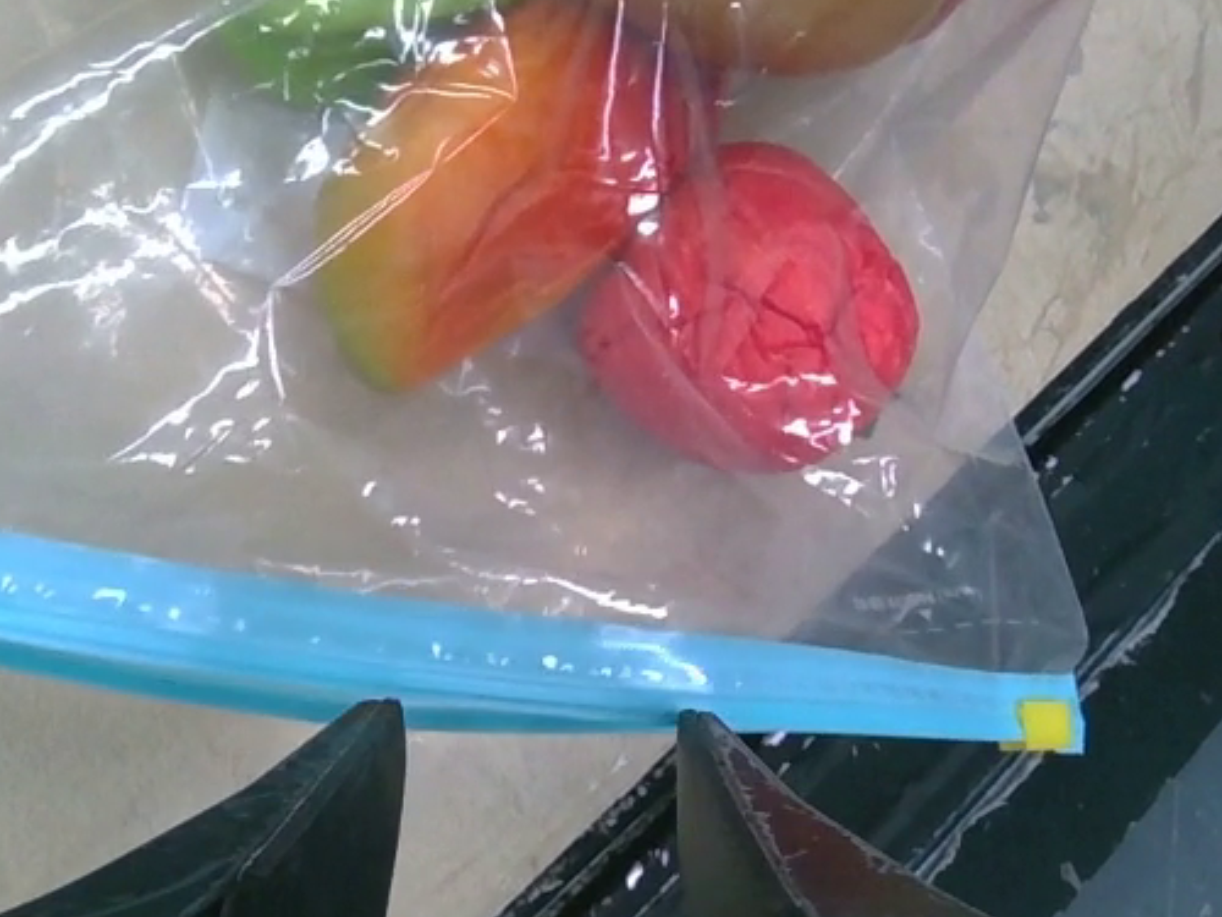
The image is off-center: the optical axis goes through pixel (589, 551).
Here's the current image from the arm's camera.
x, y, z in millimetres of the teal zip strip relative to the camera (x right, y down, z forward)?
(-58, 9, 131)
